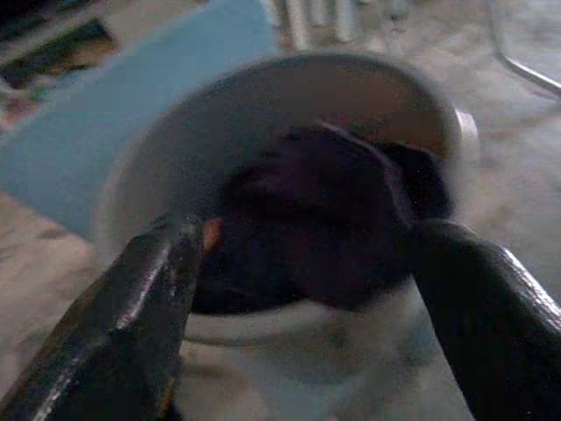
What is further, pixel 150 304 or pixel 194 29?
pixel 194 29

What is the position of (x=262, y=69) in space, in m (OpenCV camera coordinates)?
(-0.024, -0.155, 0.397)

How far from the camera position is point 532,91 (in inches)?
39.73

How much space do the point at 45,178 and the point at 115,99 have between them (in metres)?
0.112

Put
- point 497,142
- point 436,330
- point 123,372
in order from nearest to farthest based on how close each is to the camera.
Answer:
point 123,372 → point 436,330 → point 497,142

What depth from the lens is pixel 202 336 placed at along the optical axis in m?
0.191

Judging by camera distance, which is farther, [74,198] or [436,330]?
[74,198]

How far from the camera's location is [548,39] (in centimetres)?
113.0

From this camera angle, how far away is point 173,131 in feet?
1.270

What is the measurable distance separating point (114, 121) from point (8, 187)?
0.124m

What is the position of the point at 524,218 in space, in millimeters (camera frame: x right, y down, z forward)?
(545, 22, 804)

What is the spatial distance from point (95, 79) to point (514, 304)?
1.330ft

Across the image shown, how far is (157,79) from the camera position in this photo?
0.393 metres

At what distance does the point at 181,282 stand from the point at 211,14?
40.3 centimetres

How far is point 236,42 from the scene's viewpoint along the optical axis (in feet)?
1.409

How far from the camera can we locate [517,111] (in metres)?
0.977

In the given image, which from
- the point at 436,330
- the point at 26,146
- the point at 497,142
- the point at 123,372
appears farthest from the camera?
the point at 497,142

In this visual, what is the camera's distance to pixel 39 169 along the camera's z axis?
369 mm

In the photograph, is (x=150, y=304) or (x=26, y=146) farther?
(x=26, y=146)

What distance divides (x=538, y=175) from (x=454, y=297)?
38.17 inches

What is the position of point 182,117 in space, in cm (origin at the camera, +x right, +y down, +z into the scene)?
(-11.1, -10.1, 39.1)

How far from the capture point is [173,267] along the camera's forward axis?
0.075m
